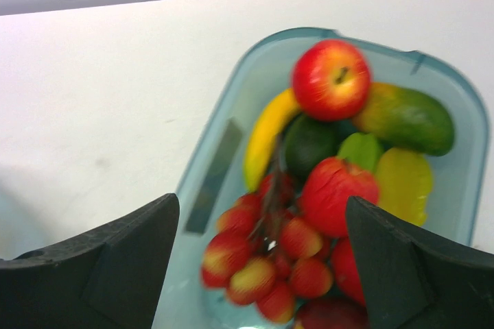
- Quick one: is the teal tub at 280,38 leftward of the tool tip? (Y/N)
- N
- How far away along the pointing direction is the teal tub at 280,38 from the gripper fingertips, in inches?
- 9.0 in
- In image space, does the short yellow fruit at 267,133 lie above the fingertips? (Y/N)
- Y
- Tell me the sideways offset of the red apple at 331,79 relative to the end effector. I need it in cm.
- 6.2 cm to the right
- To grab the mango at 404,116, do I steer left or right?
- right
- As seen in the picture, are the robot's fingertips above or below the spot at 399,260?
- above
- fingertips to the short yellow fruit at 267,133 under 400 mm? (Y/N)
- Y
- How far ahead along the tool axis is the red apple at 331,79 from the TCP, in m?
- 0.154 m
